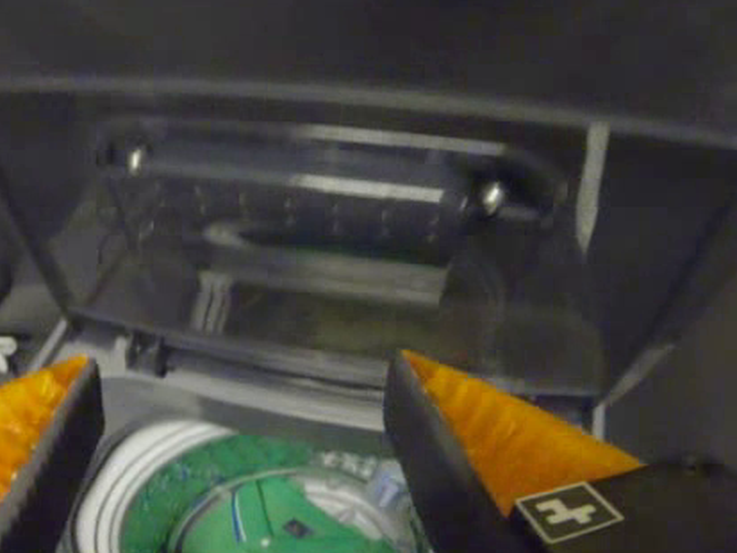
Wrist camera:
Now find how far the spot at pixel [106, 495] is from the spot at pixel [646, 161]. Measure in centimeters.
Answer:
45.2
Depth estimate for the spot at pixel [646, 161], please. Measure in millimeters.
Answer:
190
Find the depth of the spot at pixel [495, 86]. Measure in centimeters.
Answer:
52.6
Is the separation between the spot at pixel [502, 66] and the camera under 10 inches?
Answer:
no
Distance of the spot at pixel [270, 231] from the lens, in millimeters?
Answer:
236
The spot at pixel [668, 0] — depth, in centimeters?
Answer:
42.3
